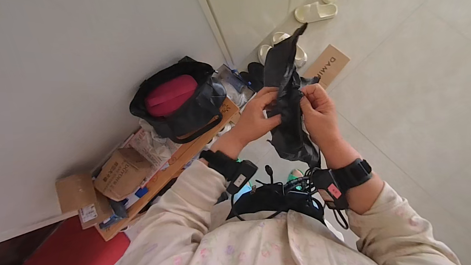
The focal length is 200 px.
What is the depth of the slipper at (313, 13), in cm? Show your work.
Opposite edges: (294, 16), (337, 7)
Real span across the line of sight ~ 27.6 cm
Span in pixels = sqrt((337 - 294)**2 + (16 - 7)**2) = 44 px
Distance from the camera = focal length * real span / span in pixels = 200 * 27.6 / 44 = 125.5 cm
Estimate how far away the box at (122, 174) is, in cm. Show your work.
Opposite edges: (139, 153), (104, 196)
Real span across the line of sight ~ 24.0 cm
Span in pixels = sqrt((139 - 104)**2 + (196 - 153)**2) = 55 px
Distance from the camera = focal length * real span / span in pixels = 200 * 24.0 / 55 = 87.3 cm
